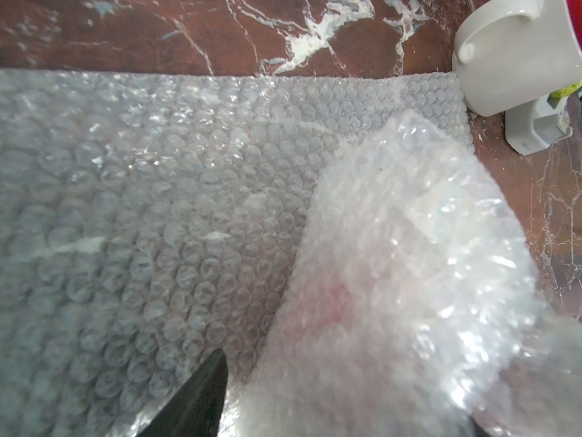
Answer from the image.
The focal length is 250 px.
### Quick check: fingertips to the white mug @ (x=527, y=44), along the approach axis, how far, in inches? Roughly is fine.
6 in

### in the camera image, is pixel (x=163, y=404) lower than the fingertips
yes

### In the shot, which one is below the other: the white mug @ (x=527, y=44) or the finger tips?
the finger tips

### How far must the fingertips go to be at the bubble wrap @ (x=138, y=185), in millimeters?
100 mm

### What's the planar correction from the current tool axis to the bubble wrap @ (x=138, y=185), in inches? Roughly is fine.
left 3 in / up 2 in

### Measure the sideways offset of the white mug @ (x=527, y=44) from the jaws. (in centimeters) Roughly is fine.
right 17 cm

